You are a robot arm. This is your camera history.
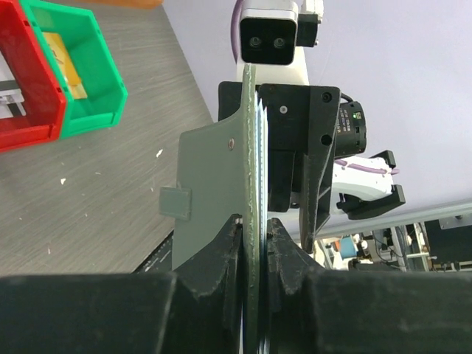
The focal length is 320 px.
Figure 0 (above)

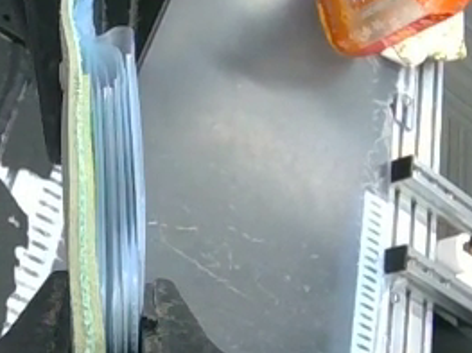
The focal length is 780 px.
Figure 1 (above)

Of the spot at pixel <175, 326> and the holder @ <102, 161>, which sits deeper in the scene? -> holder @ <102, 161>
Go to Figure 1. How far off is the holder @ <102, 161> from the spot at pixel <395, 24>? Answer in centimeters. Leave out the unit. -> 77.0
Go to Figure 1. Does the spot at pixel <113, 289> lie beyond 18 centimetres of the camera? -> No.
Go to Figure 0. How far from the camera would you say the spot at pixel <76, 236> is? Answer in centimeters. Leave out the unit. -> 49.5
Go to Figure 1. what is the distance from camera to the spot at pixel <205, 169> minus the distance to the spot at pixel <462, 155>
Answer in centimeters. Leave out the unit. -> -214.8
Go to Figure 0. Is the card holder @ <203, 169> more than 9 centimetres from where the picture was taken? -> Yes.
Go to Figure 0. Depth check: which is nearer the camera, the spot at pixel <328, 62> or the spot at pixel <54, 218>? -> spot at pixel <54, 218>
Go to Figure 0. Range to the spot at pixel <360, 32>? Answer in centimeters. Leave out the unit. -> 74.9
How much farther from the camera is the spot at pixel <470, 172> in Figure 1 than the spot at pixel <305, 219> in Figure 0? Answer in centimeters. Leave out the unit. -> 266.7
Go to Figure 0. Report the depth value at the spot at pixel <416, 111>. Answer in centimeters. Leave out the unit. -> 77.6
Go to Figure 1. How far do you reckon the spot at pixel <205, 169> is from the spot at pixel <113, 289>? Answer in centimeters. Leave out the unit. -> 59.4
